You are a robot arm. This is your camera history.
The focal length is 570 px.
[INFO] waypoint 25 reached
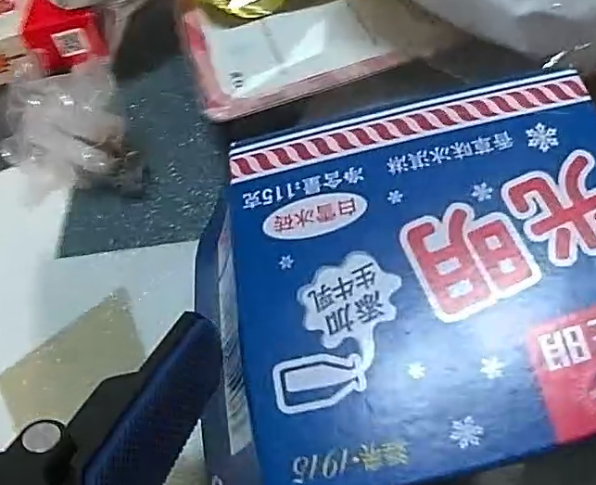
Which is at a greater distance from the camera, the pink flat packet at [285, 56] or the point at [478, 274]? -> the pink flat packet at [285, 56]
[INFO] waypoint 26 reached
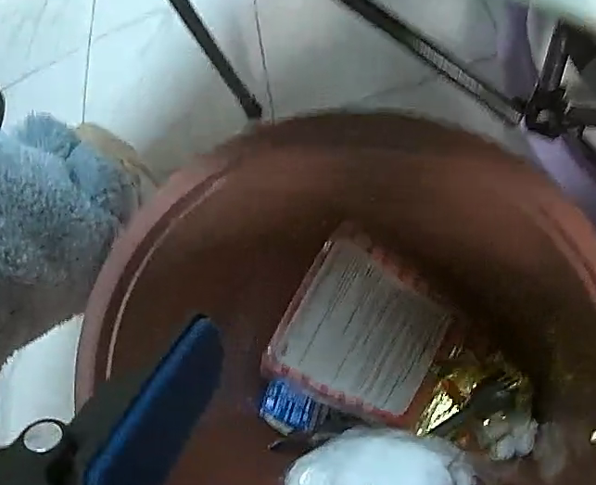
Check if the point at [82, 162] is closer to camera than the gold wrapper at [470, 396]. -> no
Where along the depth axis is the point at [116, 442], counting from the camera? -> about 85 mm
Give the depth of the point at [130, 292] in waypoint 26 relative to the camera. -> about 285 mm
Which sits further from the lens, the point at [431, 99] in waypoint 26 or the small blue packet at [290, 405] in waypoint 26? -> the point at [431, 99] in waypoint 26
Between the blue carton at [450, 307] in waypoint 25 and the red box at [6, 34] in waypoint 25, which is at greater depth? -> the red box
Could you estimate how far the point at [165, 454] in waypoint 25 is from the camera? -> about 98 mm
